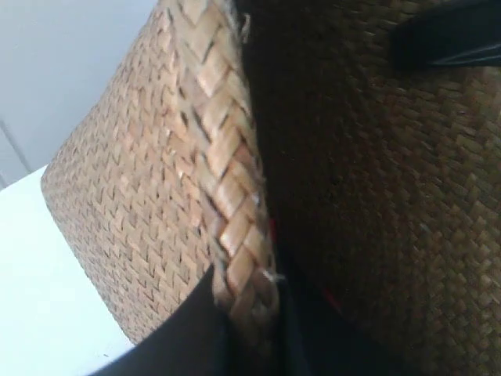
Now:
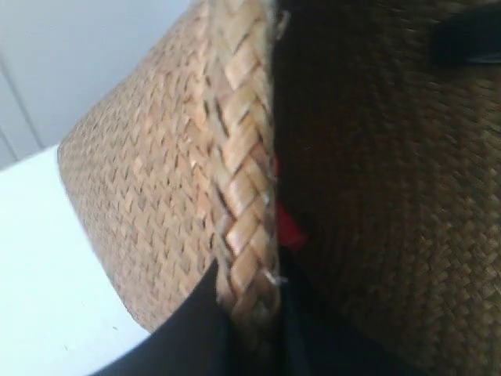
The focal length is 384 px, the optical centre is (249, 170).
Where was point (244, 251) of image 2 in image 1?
moved
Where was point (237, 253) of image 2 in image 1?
moved
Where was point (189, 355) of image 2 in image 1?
on the gripper
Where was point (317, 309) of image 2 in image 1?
on the gripper
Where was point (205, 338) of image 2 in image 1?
on the gripper
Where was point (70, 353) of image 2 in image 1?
out of view
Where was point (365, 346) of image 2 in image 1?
on the gripper
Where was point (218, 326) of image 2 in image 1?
on the gripper
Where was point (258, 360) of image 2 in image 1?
on the gripper
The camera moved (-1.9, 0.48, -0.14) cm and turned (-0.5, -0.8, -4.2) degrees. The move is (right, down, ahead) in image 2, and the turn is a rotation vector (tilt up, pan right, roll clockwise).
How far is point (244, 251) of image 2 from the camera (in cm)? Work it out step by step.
Same point in image 1: it moved, so can't triangulate
Estimated depth ≈ 7.9 cm
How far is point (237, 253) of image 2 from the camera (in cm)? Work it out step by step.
Same point in image 1: it moved, so can't triangulate
Estimated depth ≈ 7.9 cm
